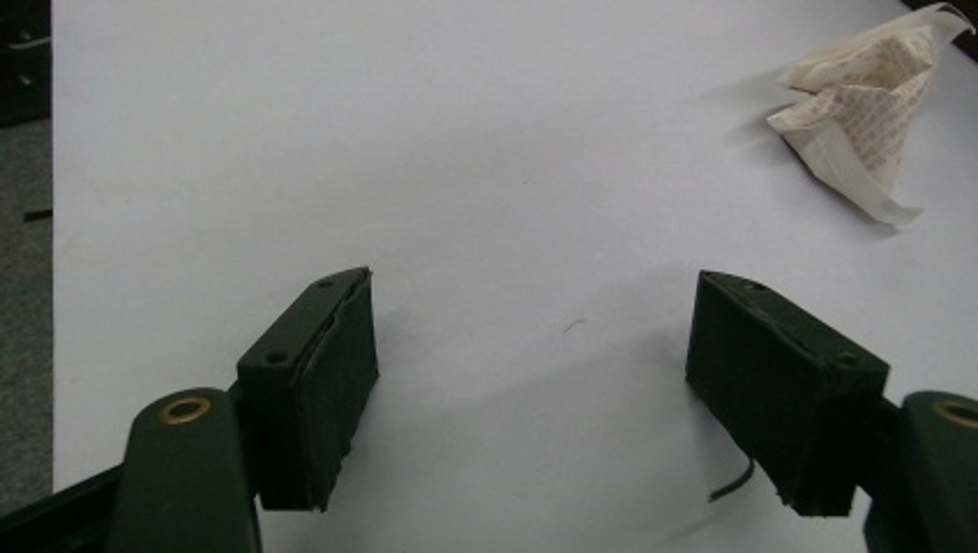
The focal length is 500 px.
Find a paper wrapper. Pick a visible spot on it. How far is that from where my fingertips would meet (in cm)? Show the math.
Where the fingertips would meet: at (531, 310), depth: about 11.4 cm
Paper wrapper: at (868, 74), depth: about 11.5 cm
Forward = object depth - fingertip depth = 11.5 - 11.4 = 0.1 cm
Right of the fingertips: about 7.8 cm
Down from the fingertips: about -5.4 cm
Distance = sqrt(forward^2 + right^2 + down^2) = sqrt(0.1^2 + 7.8^2 + (-5.4)^2) = 9.5 cm
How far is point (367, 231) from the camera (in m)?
0.119
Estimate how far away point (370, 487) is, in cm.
9.6
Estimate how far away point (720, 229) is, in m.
0.120
